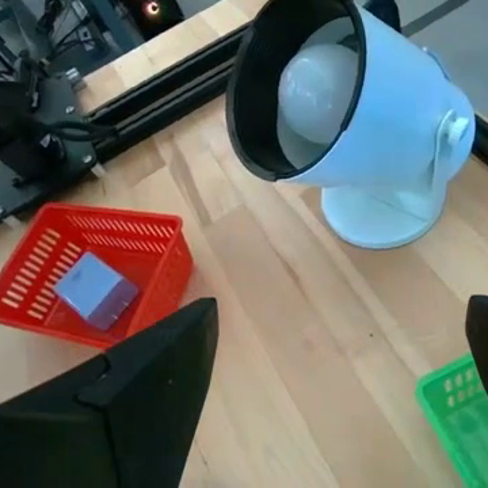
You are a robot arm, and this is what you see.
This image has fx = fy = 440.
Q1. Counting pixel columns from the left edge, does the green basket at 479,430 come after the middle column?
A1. yes

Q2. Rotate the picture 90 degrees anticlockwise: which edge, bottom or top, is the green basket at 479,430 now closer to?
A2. top

